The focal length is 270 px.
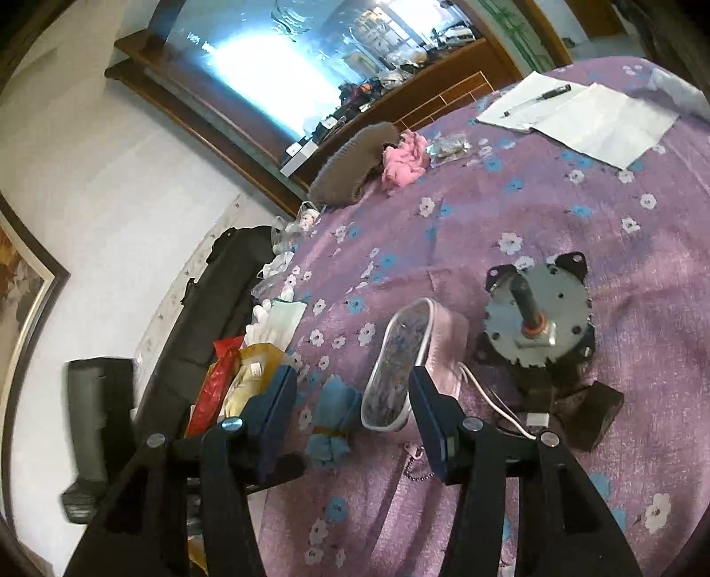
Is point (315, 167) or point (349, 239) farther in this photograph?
point (315, 167)

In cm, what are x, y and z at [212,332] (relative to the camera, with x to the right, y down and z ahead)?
(-64.8, 15.0, 115.2)

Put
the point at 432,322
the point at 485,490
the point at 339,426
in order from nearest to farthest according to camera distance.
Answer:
1. the point at 485,490
2. the point at 432,322
3. the point at 339,426

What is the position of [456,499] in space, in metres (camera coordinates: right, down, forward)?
(0.060, 0.115, 0.118)

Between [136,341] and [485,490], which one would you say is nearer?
[485,490]

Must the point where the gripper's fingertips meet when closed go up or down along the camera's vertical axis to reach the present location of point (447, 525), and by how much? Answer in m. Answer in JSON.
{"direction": "down", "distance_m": 0.092}

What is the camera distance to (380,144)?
1.607 feet

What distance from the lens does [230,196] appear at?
5.213 feet

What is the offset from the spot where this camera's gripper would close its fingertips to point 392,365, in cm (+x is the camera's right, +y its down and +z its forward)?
(2.8, 1.0, 6.0)

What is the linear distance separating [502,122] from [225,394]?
0.541 meters

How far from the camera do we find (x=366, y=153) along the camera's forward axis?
49.7 centimetres

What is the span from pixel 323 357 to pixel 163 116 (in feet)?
6.929

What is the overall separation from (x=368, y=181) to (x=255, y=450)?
0.536m

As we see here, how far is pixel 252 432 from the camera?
0.241 feet

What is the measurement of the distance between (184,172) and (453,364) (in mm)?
1867

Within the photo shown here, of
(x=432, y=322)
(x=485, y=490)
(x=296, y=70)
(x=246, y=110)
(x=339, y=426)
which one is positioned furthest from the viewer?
(x=246, y=110)

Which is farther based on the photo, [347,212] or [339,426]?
[347,212]

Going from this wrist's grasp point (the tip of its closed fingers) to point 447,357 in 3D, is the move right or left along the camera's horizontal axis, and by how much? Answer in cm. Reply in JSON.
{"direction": "right", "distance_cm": 5.5}

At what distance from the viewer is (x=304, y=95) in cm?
116.9

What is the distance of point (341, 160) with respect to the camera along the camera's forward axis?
50.8 cm

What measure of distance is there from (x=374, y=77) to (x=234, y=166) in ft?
3.135

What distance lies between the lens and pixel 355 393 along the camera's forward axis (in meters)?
0.218

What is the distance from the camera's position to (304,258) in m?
0.492

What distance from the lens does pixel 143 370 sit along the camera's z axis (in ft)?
3.461

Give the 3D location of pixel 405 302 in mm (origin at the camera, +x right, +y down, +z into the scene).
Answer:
(50, 2, 254)

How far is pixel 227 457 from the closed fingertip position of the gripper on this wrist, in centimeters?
7.8

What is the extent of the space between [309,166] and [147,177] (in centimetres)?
103.1
